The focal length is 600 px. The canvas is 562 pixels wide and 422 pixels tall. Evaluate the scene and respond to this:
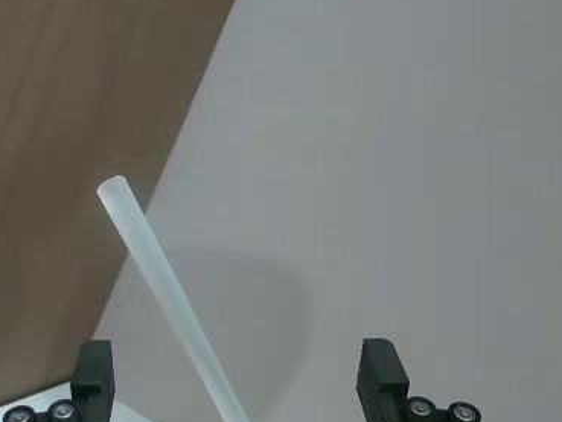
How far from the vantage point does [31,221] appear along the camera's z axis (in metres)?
0.555

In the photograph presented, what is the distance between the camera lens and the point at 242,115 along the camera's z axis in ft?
2.445

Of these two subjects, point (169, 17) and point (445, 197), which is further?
point (445, 197)

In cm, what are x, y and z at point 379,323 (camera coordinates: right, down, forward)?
(11.5, 13.3, 71.8)

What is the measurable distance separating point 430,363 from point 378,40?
37.4 cm

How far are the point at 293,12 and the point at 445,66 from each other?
0.186 metres

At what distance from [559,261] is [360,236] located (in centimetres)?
21.0

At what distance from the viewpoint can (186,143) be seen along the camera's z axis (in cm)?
76.4

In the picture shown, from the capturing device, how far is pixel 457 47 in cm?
68.0

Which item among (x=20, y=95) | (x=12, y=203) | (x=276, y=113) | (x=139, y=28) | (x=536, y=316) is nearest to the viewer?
(x=20, y=95)

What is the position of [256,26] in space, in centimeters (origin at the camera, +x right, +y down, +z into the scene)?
(-3.1, -22.2, 73.5)

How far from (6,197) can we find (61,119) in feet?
0.285

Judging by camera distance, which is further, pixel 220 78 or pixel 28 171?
pixel 220 78

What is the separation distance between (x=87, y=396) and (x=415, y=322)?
23.91 inches

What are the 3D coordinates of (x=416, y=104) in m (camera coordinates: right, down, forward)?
(0.150, -0.118, 0.696)

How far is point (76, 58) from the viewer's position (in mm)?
519

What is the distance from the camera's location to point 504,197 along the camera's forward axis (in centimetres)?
67.9

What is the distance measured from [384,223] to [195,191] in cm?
23.7

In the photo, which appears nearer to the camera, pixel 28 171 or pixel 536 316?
pixel 28 171

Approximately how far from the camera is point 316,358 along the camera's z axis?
73.5 cm

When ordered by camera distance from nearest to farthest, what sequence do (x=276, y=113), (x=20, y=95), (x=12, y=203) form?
1. (x=20, y=95)
2. (x=12, y=203)
3. (x=276, y=113)

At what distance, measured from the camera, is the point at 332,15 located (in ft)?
2.334

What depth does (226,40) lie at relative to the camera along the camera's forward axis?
74.5 centimetres
